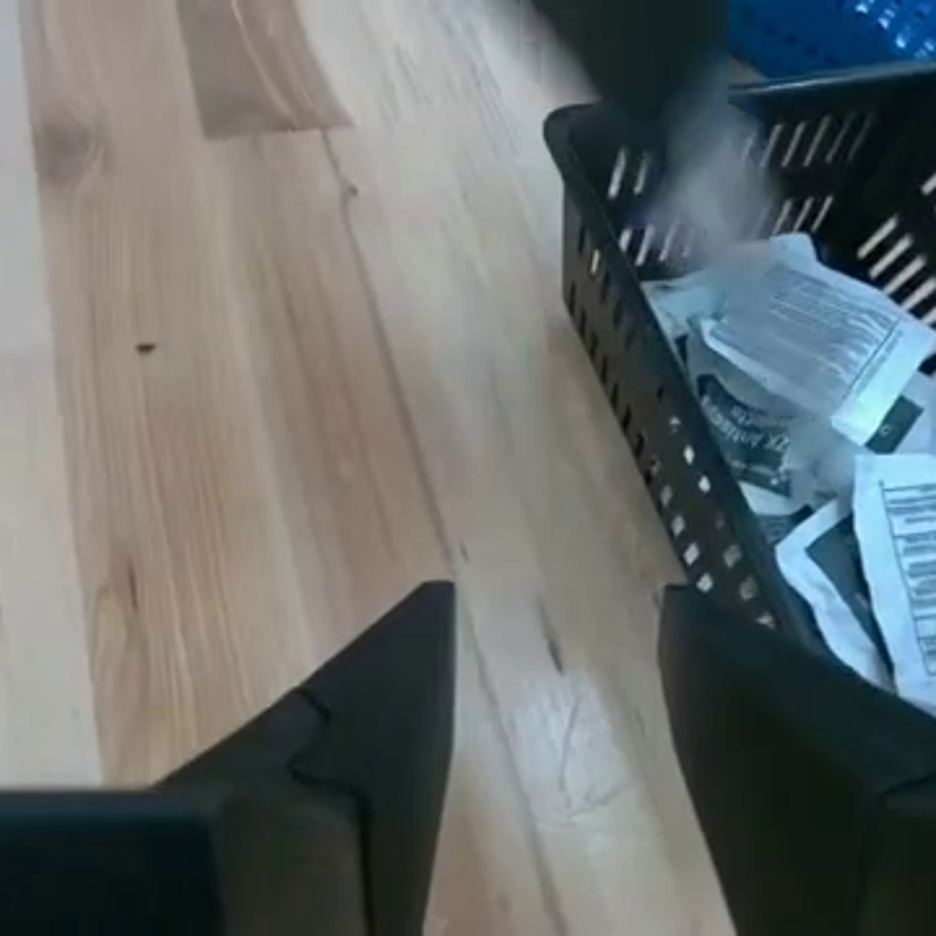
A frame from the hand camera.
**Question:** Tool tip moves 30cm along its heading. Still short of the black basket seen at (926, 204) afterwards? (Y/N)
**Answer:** N.

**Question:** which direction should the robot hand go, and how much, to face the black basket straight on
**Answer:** Right by 10.2cm; up by 4.4cm.

